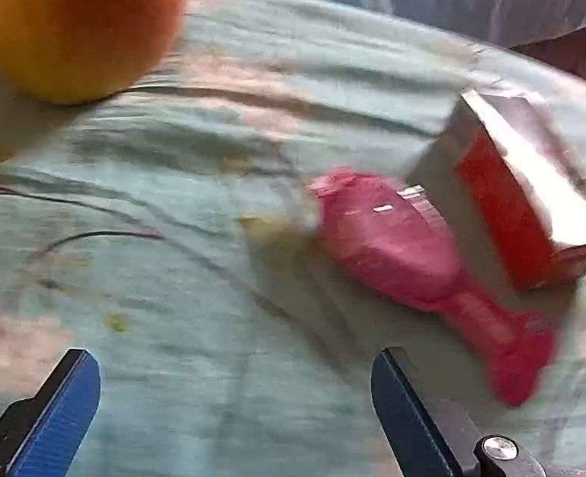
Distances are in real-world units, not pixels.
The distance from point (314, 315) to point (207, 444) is 5.2 centimeters.
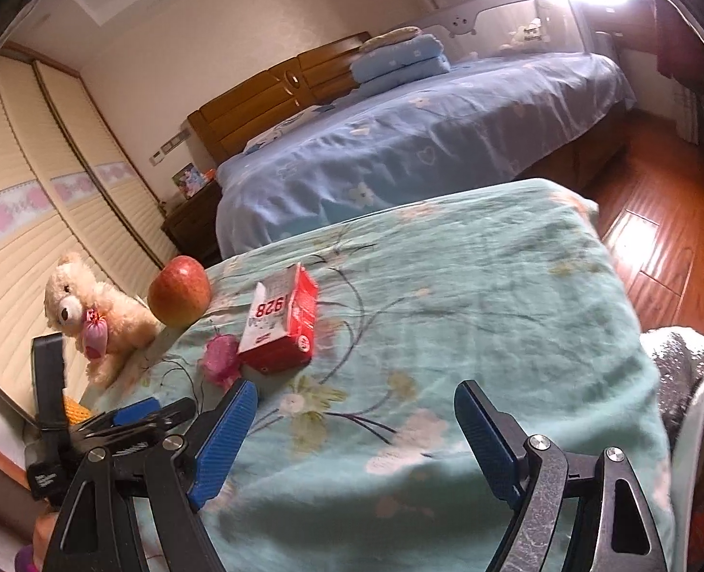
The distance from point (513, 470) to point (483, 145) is 61.5 centimeters.
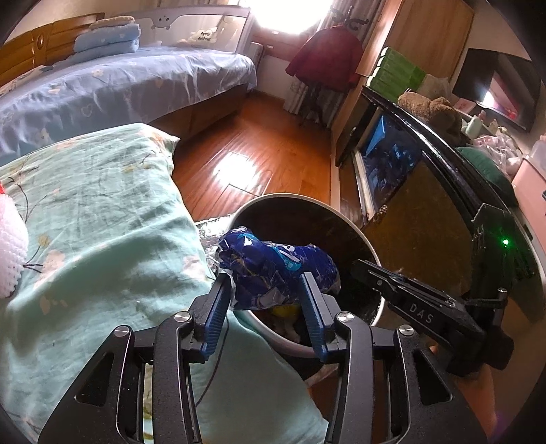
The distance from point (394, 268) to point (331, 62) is 189.2 centimeters.
